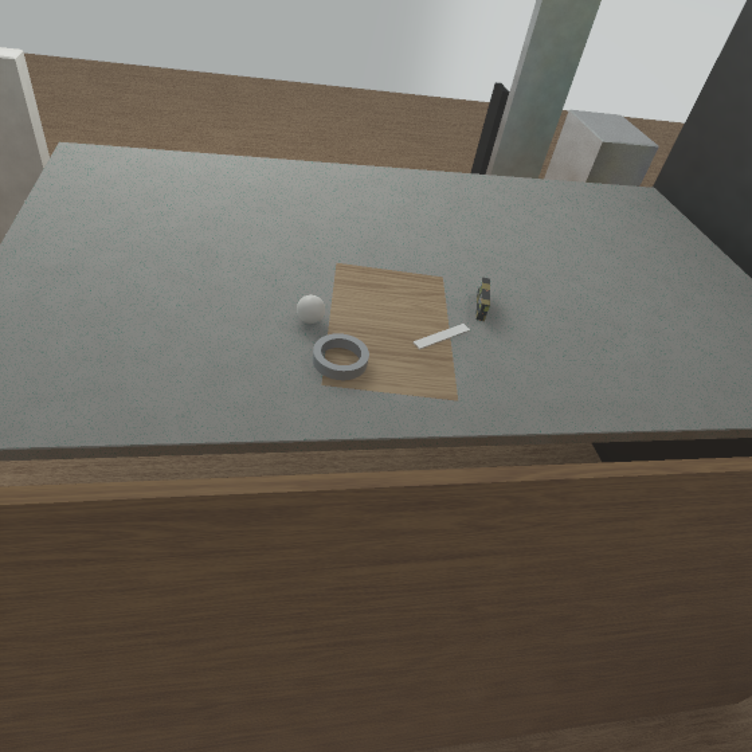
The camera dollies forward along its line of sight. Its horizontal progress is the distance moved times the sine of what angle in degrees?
47
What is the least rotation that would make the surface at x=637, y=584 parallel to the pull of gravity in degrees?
0
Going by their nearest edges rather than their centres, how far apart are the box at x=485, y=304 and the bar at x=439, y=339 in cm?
4.0
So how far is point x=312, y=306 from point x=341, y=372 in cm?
16.3
